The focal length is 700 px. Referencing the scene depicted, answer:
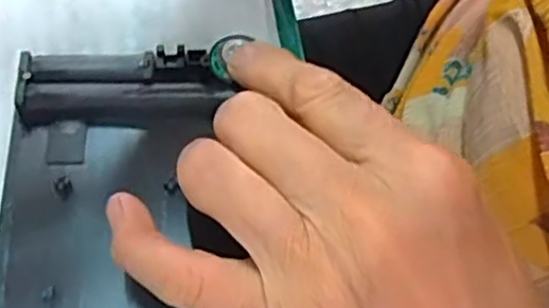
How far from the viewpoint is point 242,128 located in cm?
21.3

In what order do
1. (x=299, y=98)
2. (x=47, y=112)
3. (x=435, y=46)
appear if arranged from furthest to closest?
(x=435, y=46)
(x=47, y=112)
(x=299, y=98)

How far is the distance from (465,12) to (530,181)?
0.19m

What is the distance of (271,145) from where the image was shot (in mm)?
211

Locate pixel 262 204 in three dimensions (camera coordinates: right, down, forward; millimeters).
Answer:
(-4, 15, 204)

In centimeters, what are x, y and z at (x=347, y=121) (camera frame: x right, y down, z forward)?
(2.2, -1.0, 21.8)

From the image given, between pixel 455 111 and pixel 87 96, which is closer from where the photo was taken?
pixel 87 96

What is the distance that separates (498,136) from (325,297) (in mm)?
132

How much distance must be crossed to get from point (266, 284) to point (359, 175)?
0.04 meters

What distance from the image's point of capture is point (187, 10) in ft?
0.98

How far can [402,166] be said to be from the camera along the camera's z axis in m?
0.21

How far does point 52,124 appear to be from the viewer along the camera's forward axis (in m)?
0.27

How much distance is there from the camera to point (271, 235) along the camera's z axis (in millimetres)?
204

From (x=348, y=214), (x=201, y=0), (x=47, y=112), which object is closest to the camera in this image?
(x=348, y=214)

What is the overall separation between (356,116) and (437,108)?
163 mm

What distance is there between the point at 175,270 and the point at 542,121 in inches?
6.17

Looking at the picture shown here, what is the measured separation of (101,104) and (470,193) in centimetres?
14.3

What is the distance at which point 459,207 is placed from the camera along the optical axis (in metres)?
0.20

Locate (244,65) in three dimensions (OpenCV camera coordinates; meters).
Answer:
(-0.011, -0.033, 0.257)

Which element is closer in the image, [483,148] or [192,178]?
[192,178]

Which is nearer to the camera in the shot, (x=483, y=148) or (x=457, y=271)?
(x=457, y=271)

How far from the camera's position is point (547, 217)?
27.7cm

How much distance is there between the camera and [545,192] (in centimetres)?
28.1
